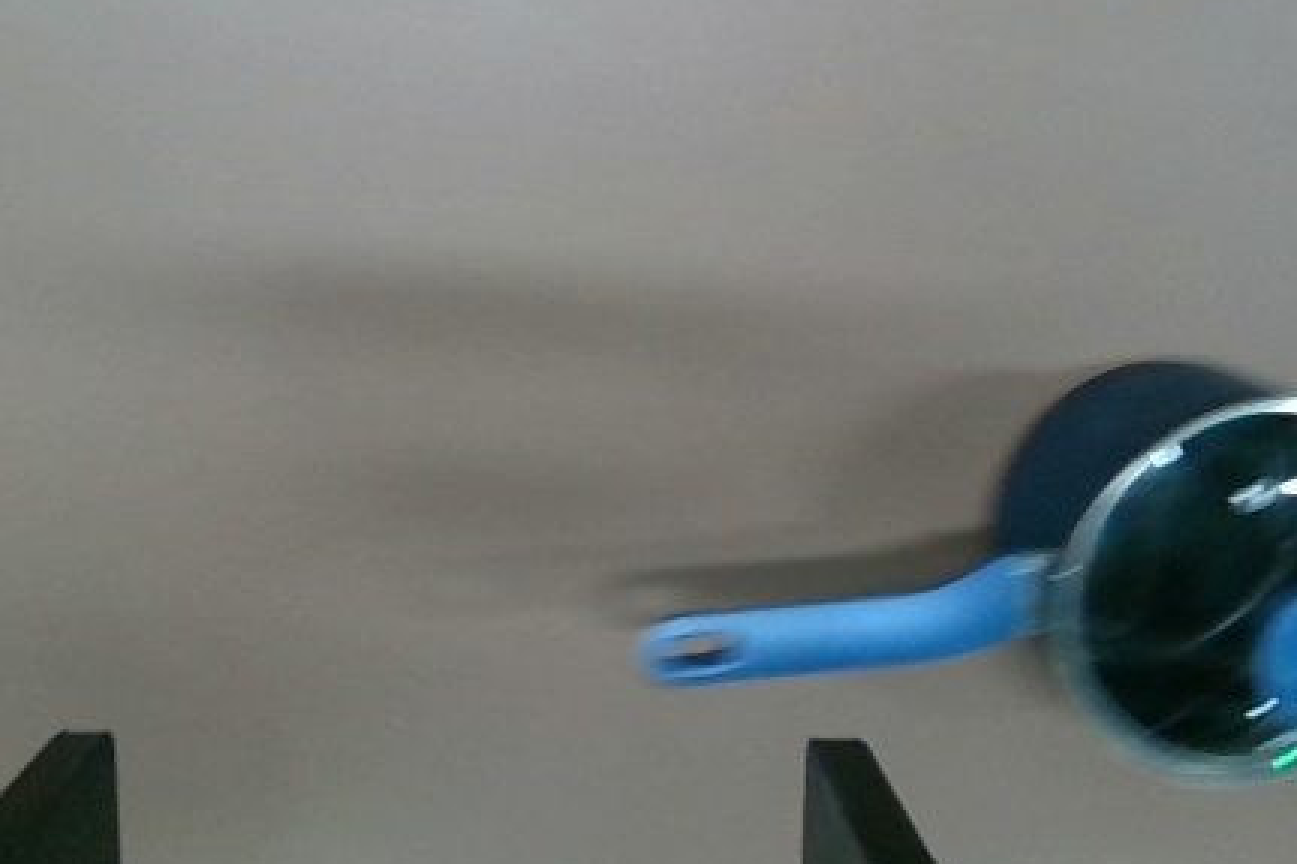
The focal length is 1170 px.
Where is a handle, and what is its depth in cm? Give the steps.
Position in the image: (988, 606)
Opposite edges: (641, 668), (1041, 595)
Size in pixels = sqrt((1041 - 641)^2 + (668 - 595)^2) = 407 px
Real size ≈ 17.2 cm
Depth = focal length * real size / size in pixels = 1170 * 17.2 / 407 = 49.4 cm
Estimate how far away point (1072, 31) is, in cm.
50.7
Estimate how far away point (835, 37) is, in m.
0.502
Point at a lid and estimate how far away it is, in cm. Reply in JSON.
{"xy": [1256, 588], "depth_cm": 46.0}
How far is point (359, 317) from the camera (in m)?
0.516
